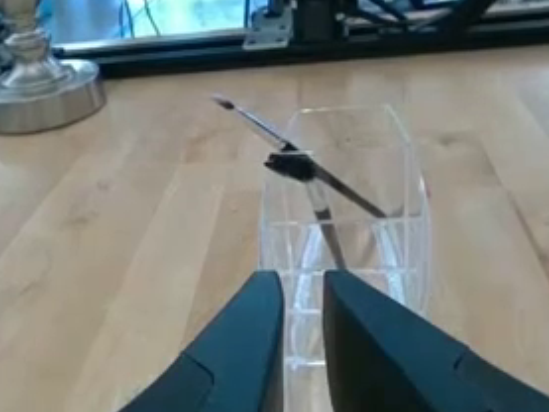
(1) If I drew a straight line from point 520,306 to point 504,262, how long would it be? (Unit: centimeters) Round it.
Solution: 4 centimeters
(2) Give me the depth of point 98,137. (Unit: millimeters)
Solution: 578 millimeters
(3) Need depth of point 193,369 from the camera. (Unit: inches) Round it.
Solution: 3 inches
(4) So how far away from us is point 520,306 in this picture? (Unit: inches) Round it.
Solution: 13 inches
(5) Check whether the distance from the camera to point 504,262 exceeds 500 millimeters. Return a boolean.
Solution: False
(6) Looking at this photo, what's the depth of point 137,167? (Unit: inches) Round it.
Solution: 20 inches
